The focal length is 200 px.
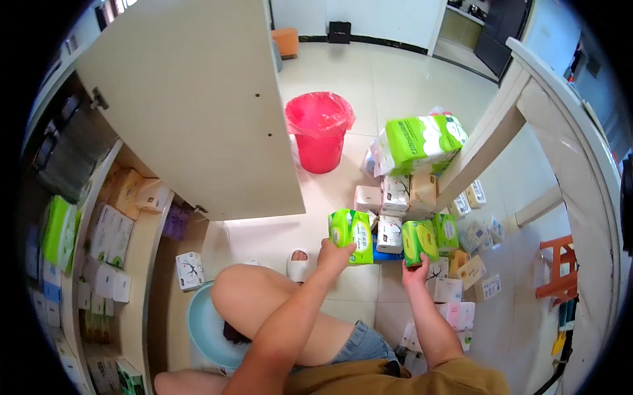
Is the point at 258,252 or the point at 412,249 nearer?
the point at 412,249

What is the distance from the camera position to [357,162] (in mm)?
909

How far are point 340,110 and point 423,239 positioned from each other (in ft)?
1.720

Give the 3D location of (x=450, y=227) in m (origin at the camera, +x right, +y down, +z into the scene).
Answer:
(0.443, 0.082, 0.637)

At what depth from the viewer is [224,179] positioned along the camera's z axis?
0.467m

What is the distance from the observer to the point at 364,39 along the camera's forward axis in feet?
4.999

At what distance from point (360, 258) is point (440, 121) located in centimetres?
47.2

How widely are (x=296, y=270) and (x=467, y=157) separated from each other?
25.73 inches

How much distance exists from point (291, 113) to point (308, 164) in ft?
0.738

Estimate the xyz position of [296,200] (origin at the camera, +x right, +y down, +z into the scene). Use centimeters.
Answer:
(-9.1, -1.4, 58.3)

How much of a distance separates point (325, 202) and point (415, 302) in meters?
0.527

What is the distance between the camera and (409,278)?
1.609 feet

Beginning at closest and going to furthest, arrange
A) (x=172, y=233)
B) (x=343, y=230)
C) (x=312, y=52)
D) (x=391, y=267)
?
(x=343, y=230) < (x=172, y=233) < (x=391, y=267) < (x=312, y=52)

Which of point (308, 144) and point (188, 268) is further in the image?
point (308, 144)

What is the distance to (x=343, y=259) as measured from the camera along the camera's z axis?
388 millimetres

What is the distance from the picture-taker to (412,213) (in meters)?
0.688

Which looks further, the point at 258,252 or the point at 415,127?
the point at 258,252

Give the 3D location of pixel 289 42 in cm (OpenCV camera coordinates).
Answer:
(-30.7, -130.8, 121.4)

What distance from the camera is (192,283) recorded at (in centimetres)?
52.6

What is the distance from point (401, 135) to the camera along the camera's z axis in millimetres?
511

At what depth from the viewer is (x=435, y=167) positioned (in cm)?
60.0

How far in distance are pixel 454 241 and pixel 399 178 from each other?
311 mm

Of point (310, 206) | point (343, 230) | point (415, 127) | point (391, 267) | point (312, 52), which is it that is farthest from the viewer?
point (312, 52)
